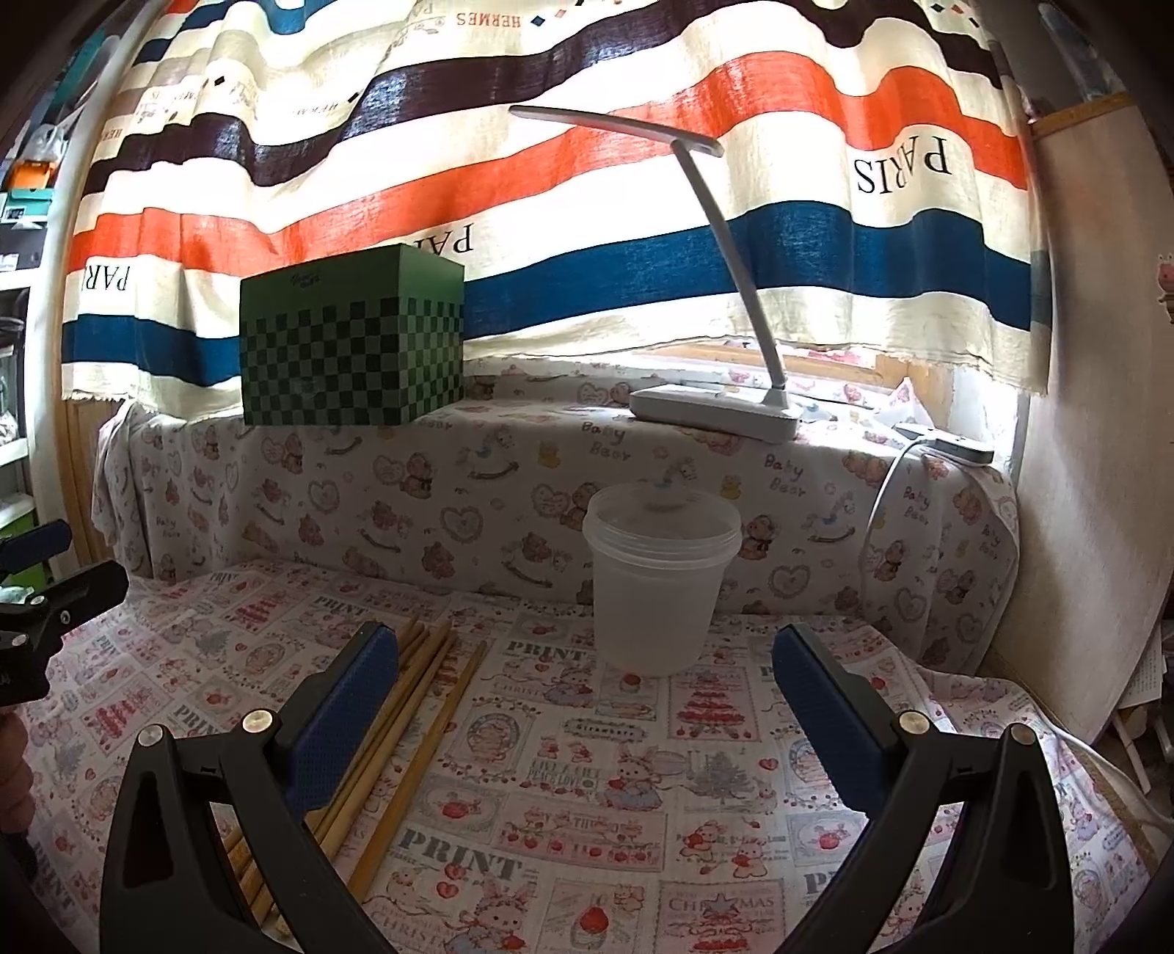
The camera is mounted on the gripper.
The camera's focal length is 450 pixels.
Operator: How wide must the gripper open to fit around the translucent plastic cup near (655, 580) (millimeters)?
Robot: Somewhere near 77 millimeters.
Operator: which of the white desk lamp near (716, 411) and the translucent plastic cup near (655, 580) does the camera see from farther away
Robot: The white desk lamp is more distant.
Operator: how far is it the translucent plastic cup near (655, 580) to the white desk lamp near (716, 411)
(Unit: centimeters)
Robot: roughly 13.6 centimeters
